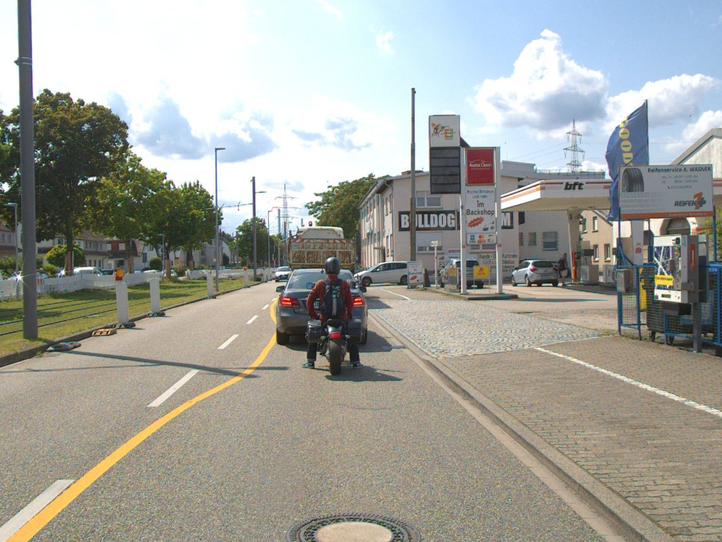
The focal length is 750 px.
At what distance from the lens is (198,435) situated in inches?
275

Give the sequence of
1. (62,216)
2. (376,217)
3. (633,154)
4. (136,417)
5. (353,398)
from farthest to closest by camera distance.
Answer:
(376,217)
(62,216)
(633,154)
(353,398)
(136,417)

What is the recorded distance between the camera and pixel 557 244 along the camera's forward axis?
67.2m

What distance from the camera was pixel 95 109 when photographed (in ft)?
152

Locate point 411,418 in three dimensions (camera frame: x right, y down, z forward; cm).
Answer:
(52, 145, 779)

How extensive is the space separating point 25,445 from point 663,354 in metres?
8.94

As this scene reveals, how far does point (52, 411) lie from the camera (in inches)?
329

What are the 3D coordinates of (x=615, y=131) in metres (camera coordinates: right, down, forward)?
(8.21, -4.26, 24.28)

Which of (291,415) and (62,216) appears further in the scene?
(62,216)

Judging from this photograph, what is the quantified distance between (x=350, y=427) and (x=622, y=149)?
19.0 metres

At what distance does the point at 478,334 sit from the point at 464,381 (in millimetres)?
6410

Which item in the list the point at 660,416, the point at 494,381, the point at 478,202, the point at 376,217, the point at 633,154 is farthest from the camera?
the point at 376,217

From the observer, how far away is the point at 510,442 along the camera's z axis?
6.83 m

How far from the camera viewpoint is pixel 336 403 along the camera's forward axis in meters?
8.72

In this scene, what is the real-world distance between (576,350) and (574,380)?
3008 millimetres

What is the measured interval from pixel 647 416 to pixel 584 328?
30.3ft

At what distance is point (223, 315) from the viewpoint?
24.4 m

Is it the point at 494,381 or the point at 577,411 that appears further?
the point at 494,381

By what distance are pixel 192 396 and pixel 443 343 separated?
6918 mm

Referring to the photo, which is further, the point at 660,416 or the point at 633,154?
the point at 633,154

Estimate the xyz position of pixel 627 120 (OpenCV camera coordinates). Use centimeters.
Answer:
(832, -448, 2357)

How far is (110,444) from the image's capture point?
6.55 m

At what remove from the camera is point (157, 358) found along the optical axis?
13186 mm
